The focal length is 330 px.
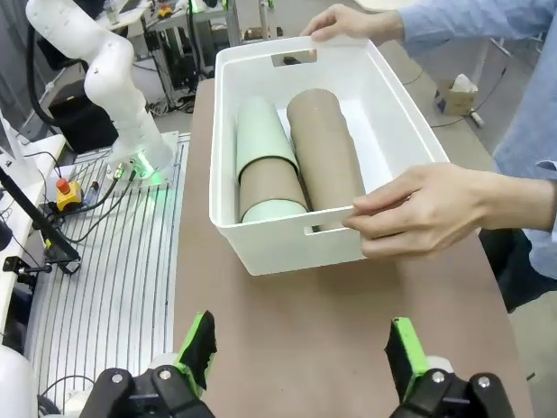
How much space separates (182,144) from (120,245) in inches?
15.90

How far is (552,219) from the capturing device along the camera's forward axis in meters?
0.229

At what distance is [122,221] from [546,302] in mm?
2070

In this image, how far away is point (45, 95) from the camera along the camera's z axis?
11.613ft

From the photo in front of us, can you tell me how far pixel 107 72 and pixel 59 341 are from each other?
0.670 m

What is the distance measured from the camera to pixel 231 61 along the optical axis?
52.3cm

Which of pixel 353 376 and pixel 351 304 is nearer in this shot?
pixel 353 376

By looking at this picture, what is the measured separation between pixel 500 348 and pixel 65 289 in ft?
3.327

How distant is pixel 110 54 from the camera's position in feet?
2.140

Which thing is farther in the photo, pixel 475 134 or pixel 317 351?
pixel 475 134

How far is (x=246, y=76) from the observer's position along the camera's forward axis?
1.777ft

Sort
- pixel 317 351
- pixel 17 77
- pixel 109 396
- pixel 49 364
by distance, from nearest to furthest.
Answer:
pixel 109 396
pixel 317 351
pixel 49 364
pixel 17 77

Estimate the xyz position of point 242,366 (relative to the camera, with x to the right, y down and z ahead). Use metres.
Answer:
(-0.057, 0.251, 0.471)

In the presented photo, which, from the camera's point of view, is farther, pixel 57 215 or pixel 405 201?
pixel 57 215

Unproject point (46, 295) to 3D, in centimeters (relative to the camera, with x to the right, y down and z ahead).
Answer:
(-64.7, 23.2, 70.9)

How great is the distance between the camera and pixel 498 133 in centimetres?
216.2

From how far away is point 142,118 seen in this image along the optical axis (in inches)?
32.25

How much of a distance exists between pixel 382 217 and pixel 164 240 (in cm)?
66.5

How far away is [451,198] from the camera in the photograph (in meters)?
0.243

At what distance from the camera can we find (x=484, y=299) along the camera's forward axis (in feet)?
1.614

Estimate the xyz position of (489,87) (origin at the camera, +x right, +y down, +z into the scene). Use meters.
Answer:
(2.134, -1.252, 2.609)

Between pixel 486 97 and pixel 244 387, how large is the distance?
312.7 cm

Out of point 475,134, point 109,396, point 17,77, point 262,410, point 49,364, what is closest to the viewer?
point 109,396
